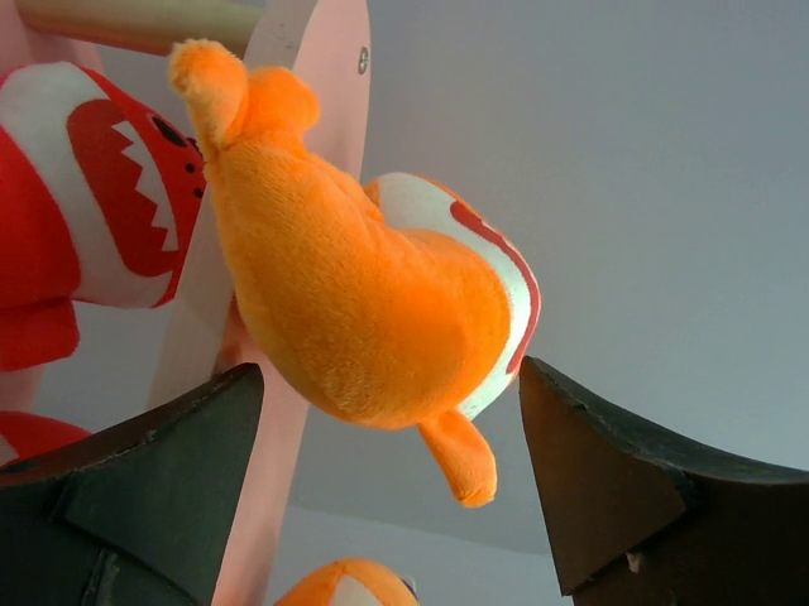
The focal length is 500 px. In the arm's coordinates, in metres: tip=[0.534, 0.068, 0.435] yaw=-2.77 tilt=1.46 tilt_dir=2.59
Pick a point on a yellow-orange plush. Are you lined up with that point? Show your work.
Yellow-orange plush: pixel (395, 309)
Spot straight below the gripper: (245, 347)
Offset right in the picture ~ 0.024 m
Offset up in the picture ~ 0.026 m
Picture right, in the arm's axes = (cos(yaw), sin(yaw)) = (cos(-2.77), sin(-2.77)) = (-0.932, -0.363)
Picture up, in the arm's axes = (-sin(yaw), cos(yaw)) = (0.363, -0.932)
Move = offset right * picture right + offset up * picture up = 0.024 * (-0.932, -0.363) + 0.026 * (0.363, -0.932) = (-0.013, -0.033) m
Target = tip + move = (0.534, 0.068) + (-0.013, -0.033) = (0.521, 0.035) m
Length of the move = sqrt((-0.013)**2 + (-0.033)**2) = 0.035 m
Lined up (within 0.02 m)? 0.035 >= 0.02, so no
